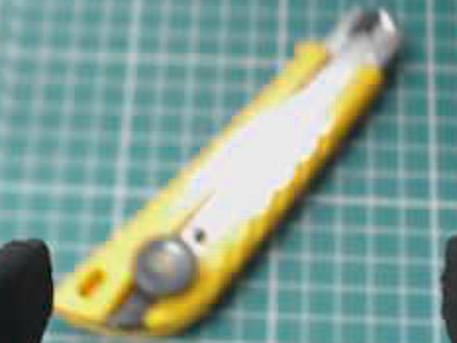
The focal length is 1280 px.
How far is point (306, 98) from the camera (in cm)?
39.1
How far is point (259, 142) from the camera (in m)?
0.39
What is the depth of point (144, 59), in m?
0.41
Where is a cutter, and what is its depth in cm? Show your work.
Location: (242, 171)
Edges: (100, 332), (401, 34)
Apparent size = √((401 - 100)² + (332 - 34)²) = 424 px
Physical size ≈ 13.4 cm
Distance = focal length · physical size / apparent size = 1280 · 13.4 / 424 = 40.5 cm
